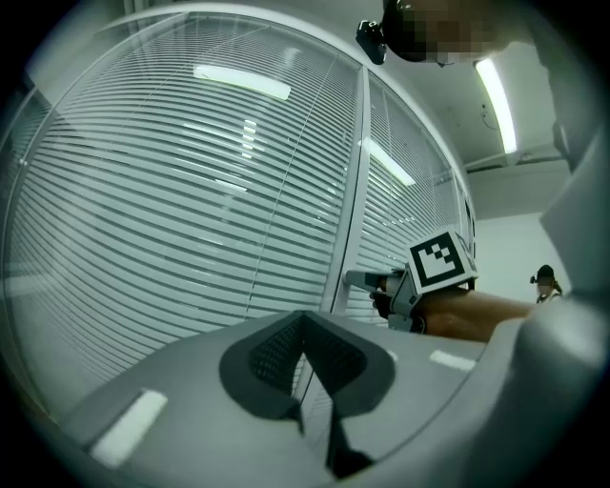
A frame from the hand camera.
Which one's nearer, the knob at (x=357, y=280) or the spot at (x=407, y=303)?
spot at (x=407, y=303)

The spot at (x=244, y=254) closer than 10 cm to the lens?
No.

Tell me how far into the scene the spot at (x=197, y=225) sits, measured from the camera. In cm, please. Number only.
20.2

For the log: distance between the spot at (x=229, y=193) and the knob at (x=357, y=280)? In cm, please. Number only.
26.3

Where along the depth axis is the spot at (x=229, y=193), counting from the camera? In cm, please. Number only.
22.6

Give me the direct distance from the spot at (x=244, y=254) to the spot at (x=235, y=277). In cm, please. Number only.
4.3

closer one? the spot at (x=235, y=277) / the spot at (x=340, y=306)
spot at (x=235, y=277)

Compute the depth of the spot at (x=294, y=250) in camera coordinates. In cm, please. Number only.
27.2

